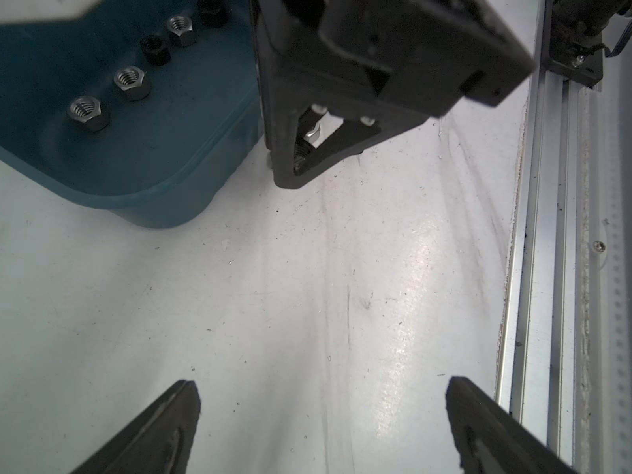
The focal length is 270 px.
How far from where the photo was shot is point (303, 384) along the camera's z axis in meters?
0.179

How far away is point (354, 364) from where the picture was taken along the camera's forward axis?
188 millimetres

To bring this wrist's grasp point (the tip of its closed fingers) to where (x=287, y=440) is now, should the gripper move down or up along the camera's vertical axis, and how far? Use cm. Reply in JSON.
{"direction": "down", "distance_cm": 7.1}

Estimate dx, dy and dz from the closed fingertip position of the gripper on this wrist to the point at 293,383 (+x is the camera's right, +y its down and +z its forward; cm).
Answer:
(-1.3, 4.2, 8.3)

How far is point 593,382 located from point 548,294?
67 millimetres

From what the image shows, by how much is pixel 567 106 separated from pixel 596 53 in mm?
85

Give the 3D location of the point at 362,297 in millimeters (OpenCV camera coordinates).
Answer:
(35, 43, 203)

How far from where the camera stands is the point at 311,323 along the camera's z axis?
0.192 m

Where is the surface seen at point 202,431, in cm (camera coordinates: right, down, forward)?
(-7.1, 11.3, 16.2)

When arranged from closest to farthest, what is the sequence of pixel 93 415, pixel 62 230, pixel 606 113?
1. pixel 93 415
2. pixel 62 230
3. pixel 606 113

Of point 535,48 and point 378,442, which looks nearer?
point 378,442

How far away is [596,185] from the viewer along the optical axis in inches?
10.83

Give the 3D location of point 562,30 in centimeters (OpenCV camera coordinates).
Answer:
(29.7, -23.5, 32.6)

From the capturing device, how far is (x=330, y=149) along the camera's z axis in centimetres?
12.6

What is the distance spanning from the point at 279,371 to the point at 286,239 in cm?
8.8

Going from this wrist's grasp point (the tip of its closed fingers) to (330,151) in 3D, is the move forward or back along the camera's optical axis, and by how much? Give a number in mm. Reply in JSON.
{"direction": "forward", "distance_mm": 31}

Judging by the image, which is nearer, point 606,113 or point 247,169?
point 247,169

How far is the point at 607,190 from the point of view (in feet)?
0.902

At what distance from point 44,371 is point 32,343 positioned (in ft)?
0.061

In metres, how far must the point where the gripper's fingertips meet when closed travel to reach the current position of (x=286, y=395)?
0.095

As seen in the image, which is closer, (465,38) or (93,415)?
(465,38)

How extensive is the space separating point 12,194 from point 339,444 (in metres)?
0.279

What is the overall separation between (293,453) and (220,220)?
0.156 meters

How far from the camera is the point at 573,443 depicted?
19.7 cm

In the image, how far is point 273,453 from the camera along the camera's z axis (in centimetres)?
16.5

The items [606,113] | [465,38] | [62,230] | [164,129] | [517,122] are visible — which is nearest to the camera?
[465,38]

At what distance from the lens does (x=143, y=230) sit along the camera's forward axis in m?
0.191
